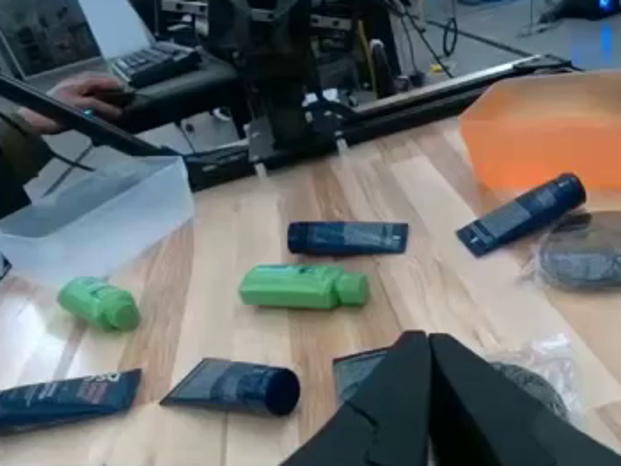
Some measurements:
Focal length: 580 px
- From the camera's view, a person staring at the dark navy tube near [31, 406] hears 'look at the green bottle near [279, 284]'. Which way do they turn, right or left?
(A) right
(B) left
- A
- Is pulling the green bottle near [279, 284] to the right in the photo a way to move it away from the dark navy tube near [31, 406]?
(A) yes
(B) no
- A
